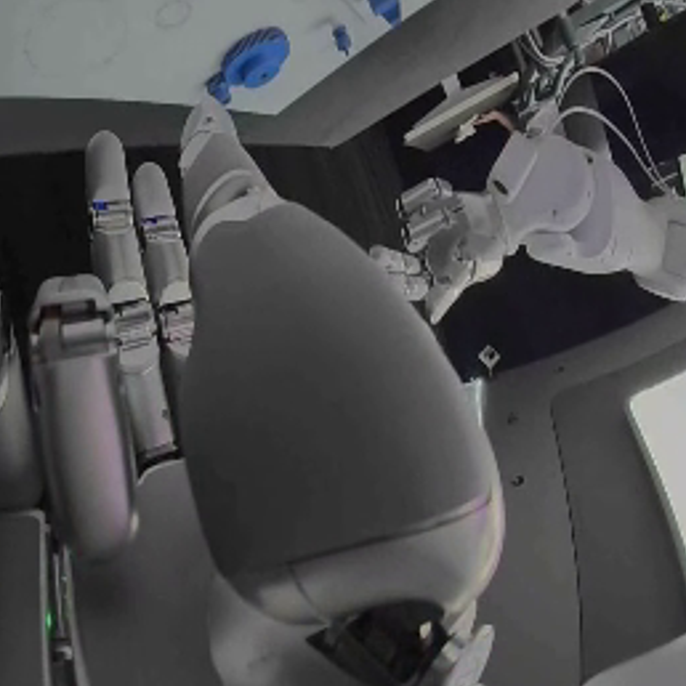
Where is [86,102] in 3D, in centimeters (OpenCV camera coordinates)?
(-17.9, -13.4, 18.3)

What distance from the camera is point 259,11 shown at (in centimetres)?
19.8

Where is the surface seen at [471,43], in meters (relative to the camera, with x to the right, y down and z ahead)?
(0.252, -0.392, 0.527)

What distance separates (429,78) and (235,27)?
53.9 cm

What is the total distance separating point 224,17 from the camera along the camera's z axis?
0.182 m

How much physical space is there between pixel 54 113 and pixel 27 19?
0.314 feet

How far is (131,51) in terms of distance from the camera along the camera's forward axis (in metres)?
0.159

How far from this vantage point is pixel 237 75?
0.239m

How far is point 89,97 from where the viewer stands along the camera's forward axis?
174 mm

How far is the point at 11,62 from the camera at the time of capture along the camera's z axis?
0.106 m

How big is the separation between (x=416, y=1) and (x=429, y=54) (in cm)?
23.3

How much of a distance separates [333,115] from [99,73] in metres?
0.461

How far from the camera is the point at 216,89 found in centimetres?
24.4

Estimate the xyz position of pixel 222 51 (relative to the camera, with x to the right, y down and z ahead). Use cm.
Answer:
(-8.3, -17.3, 21.7)

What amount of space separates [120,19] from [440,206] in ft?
1.138

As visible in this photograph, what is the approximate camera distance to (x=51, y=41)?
112mm

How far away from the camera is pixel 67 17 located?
0.344ft
